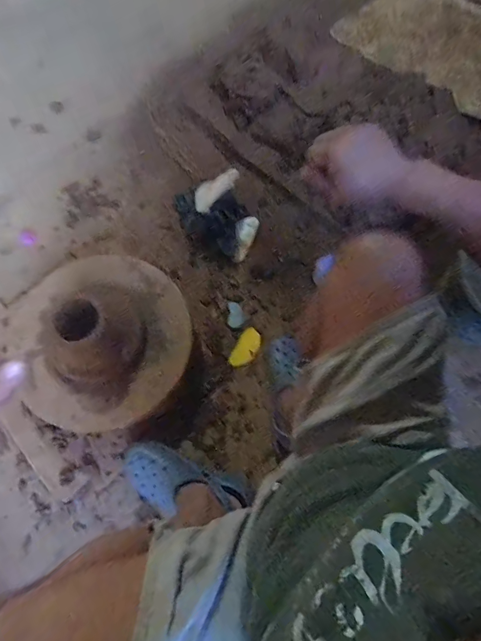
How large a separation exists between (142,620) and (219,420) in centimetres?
49.2

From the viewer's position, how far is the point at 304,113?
987mm

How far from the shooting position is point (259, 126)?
1.034 m

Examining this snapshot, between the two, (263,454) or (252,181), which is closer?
(263,454)

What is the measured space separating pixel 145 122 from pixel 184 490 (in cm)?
108.1

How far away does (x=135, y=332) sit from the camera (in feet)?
2.532

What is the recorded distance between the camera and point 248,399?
847 millimetres

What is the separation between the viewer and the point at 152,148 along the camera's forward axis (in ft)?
3.531

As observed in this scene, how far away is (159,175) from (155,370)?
601 millimetres

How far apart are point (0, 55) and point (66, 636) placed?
1.563 m

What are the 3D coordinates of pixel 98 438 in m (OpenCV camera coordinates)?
(-0.318, 0.262, 0.783)

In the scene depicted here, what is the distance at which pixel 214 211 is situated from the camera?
935 millimetres

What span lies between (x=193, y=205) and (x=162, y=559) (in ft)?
2.741

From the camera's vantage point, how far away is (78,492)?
0.765 metres

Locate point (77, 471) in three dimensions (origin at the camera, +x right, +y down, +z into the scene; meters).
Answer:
(-0.359, 0.329, 0.771)

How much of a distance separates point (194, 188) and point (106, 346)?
52.1cm

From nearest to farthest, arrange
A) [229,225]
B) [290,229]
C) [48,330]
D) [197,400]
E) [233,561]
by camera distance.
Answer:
[233,561], [48,330], [197,400], [229,225], [290,229]

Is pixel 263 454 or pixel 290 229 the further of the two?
pixel 290 229

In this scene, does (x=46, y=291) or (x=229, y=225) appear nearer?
(x=46, y=291)

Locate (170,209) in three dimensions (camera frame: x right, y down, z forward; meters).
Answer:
(-0.204, -0.320, 1.005)

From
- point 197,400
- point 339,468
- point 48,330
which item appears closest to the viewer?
point 339,468

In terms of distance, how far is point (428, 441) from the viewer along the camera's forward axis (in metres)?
0.438

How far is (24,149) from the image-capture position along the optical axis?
109.4 centimetres
